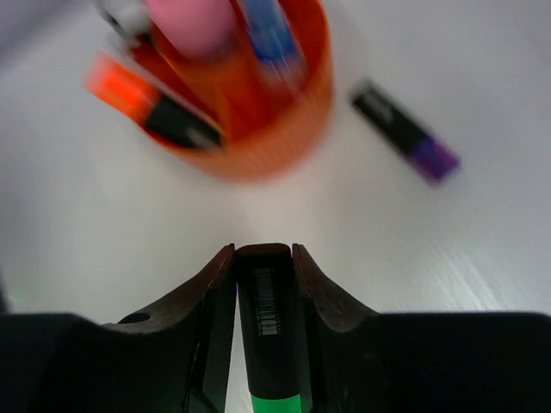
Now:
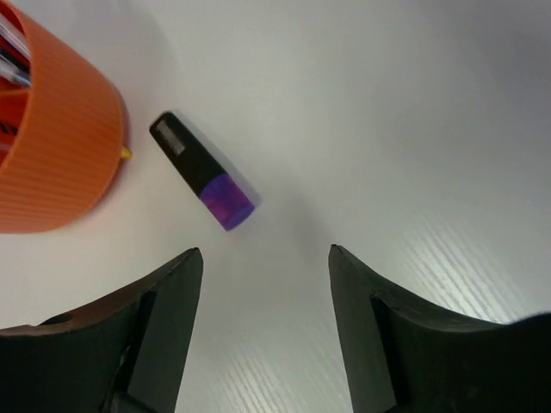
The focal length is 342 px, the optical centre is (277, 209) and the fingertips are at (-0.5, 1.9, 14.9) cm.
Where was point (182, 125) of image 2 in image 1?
[382, 97]
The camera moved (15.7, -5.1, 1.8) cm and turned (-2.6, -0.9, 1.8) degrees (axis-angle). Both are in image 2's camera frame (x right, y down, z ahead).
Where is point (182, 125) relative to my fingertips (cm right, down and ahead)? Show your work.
In image 1: (382, 97)
Lens distortion: small
Corrected for the turn = (382, 97) rotated by (2.6, 0.9, -1.8) degrees = (386, 76)
Parallax in x = 386 - 182 = 204 px
Pixels from centre = 386 - 277 = 109 px
Depth = (focal length * move right - pixels from centre * move ahead) / parallax = (342 * 15.7 - 109 * 1.8) / 204 = (5369.4 - 196.2) / 204 = 5173.2 / 204 = 25.4 cm
Right of the camera = (x - centre x) * depth / focal length = (182 - 277) * 25.4 / 342 = -7.1 cm
Down from the camera = (y - centre y) * depth / focal length = (125 - 209) * 25.4 / 342 = -6.2 cm
From the fingertips = (right, down, depth) - fingertips = (-7.1, -6.2, 25.4) - (-0.5, 1.9, 14.9) = (-6.6, -8.1, 10.5) cm
Between the fingers? no
